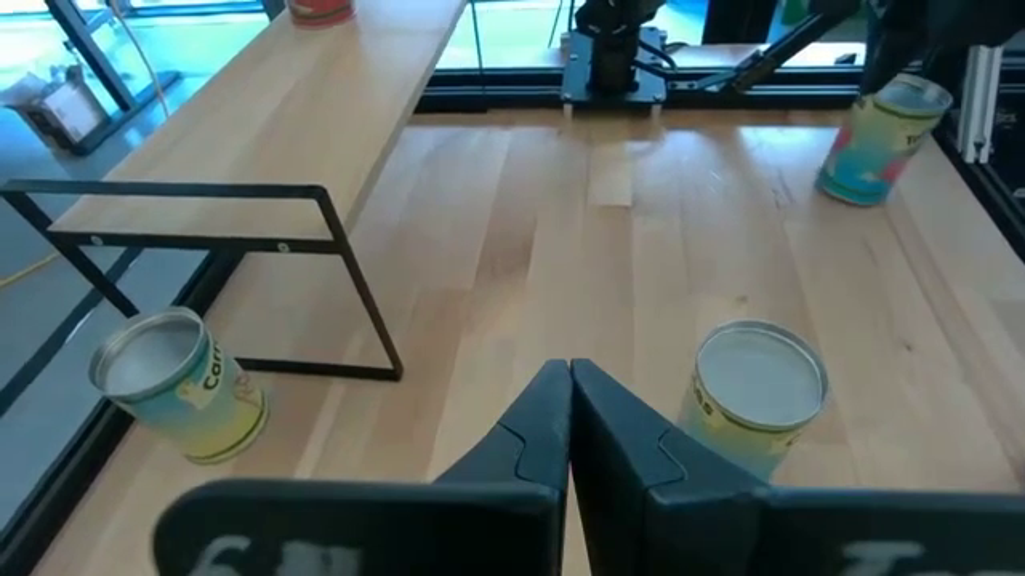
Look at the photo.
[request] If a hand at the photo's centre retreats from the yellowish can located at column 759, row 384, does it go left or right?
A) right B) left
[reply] B)
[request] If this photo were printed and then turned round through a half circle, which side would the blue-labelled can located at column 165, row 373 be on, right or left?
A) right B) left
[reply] A)
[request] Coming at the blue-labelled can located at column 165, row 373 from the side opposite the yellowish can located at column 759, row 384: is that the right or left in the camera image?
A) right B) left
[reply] B)
